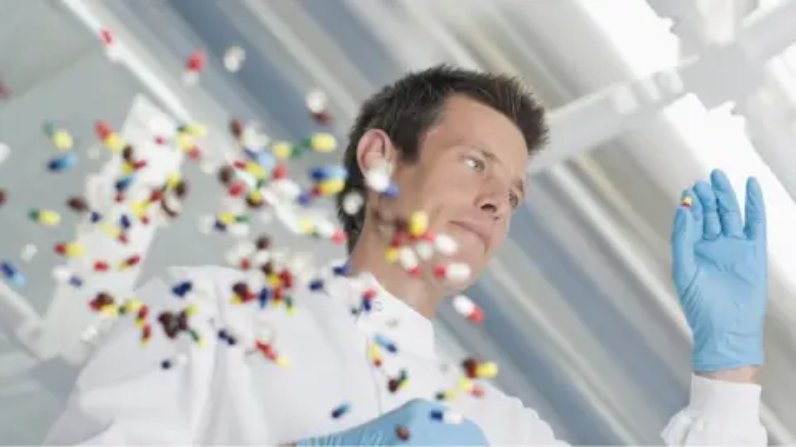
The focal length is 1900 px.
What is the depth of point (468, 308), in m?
1.832
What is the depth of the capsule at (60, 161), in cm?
176.3
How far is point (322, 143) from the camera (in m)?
1.771
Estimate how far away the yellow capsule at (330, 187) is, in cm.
176.9
